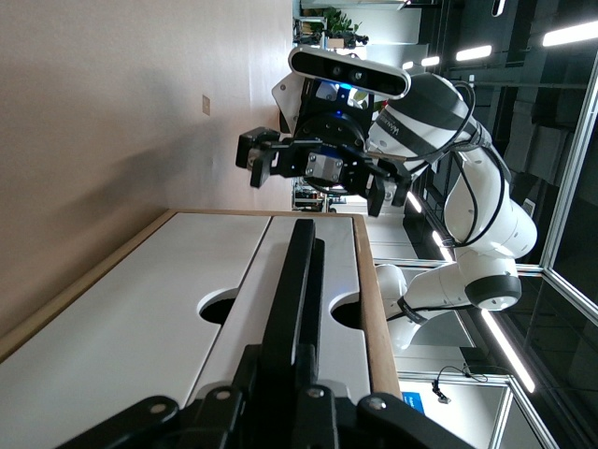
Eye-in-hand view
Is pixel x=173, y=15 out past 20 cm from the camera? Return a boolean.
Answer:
True
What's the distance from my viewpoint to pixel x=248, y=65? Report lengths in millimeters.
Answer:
Around 729 mm.
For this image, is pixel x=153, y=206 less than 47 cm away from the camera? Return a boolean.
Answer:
True
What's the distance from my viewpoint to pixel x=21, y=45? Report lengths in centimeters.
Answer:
It's roughly 19.9 cm from the lens.
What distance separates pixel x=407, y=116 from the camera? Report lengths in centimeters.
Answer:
The depth is 48.0 cm.
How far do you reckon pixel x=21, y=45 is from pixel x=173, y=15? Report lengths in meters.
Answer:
0.223 m or so.
